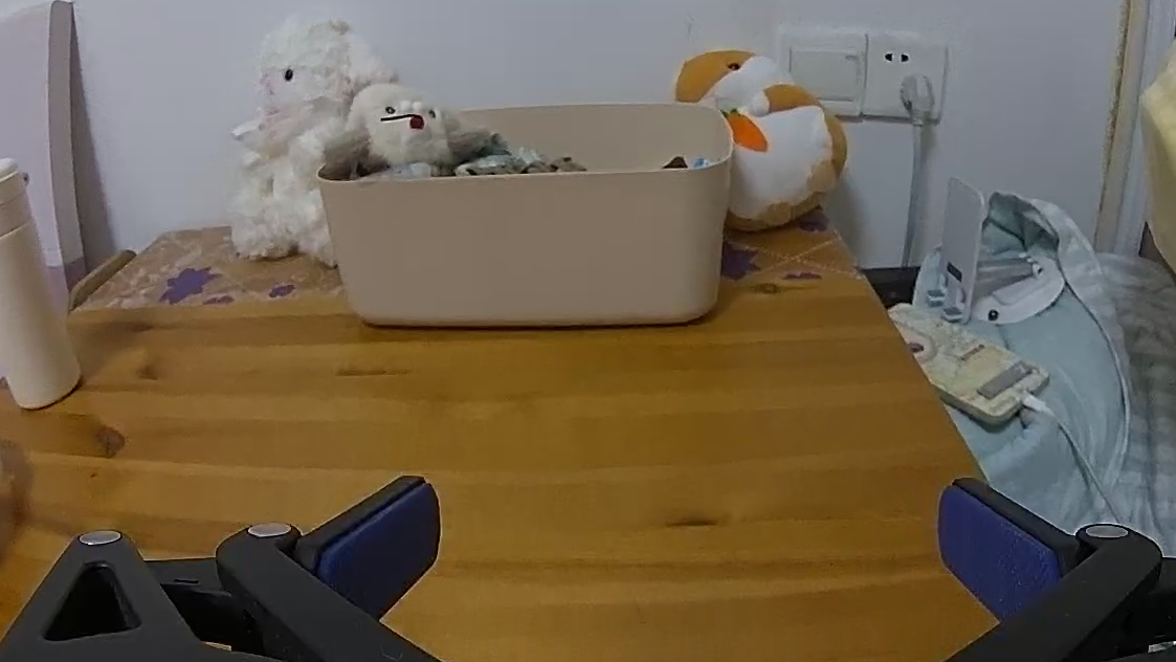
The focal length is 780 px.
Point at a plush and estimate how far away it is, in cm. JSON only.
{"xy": [789, 142], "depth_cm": 67.0}
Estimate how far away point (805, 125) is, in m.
0.673
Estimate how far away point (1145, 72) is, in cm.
73.9
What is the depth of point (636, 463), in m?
0.419
